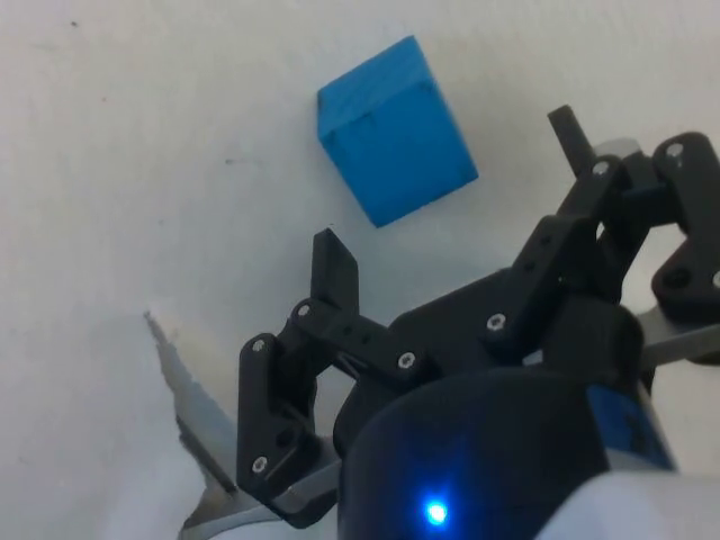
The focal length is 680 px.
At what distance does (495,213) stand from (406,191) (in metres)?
0.082

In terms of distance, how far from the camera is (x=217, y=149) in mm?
319

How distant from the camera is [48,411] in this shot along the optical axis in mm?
412

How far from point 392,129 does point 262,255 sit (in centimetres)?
11.8

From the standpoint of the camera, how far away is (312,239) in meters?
0.350

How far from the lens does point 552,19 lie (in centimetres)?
29.3

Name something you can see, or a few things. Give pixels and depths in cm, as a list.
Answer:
- blue cube (394,132): 26.5 cm

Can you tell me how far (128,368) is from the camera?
0.394m

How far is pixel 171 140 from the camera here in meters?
0.315

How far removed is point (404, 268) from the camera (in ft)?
1.194

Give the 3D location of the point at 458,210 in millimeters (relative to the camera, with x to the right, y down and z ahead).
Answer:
(49, -36, 345)

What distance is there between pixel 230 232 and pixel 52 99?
9.8 centimetres

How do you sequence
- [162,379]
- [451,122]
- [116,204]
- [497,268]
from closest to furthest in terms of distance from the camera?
[451,122] → [116,204] → [497,268] → [162,379]

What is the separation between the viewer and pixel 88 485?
0.453 m

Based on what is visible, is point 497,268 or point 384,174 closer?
point 384,174

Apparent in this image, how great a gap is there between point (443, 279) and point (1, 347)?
0.807 feet

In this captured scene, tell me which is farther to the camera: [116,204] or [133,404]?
[133,404]

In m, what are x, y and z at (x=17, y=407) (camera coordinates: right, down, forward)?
(-0.204, 0.074, 0.409)
